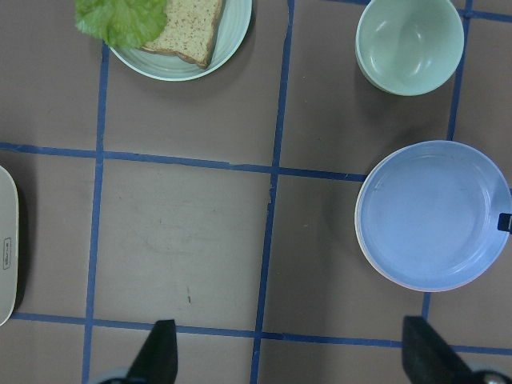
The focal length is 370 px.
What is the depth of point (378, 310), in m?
0.540
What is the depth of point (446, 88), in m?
0.516
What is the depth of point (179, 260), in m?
0.522
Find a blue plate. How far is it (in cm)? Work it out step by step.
Pixel: (430, 203)
Opposite edges: (433, 141), (433, 290)
Apparent size = 290 − 141 = 149 px
Real size ≈ 20.2 cm
Depth = focal length × real size ÷ apparent size = 370 × 20.2 ÷ 149 = 50.2 cm
